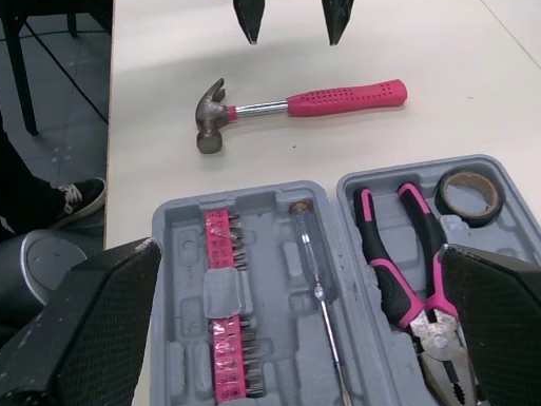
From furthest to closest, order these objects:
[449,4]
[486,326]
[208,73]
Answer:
1. [449,4]
2. [208,73]
3. [486,326]

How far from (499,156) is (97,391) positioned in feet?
1.096

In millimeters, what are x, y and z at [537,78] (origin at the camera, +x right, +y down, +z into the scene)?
(240, -112, 371)

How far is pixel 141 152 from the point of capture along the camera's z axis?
34.3 cm

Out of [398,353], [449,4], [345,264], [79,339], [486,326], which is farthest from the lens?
[449,4]

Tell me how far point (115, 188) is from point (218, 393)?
7.25 inches

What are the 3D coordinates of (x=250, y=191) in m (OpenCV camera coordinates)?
(-0.014, -0.007, 0.284)

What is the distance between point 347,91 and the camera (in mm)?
351

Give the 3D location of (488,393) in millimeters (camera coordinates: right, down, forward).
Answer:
(44, 38, 79)

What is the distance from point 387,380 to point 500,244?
0.401ft

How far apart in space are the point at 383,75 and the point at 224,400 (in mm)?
308

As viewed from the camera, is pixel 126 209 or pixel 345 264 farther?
pixel 126 209

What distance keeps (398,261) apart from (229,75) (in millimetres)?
238

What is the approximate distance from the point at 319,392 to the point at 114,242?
176 mm

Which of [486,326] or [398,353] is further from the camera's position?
[398,353]

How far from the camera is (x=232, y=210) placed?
28.3 centimetres

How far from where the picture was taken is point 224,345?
0.740 feet

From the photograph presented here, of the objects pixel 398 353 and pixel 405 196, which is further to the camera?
pixel 405 196

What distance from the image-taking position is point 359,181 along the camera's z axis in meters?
0.288

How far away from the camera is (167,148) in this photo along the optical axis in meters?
0.344

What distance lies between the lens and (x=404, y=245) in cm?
26.6

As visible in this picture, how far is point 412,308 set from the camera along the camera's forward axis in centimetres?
22.9

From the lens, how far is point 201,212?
282mm
